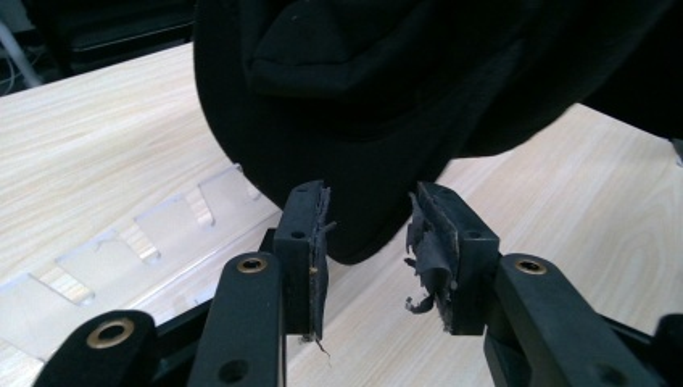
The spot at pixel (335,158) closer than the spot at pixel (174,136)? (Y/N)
Y
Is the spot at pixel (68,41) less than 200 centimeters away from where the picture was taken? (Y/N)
Y
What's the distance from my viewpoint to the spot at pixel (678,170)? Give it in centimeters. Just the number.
36
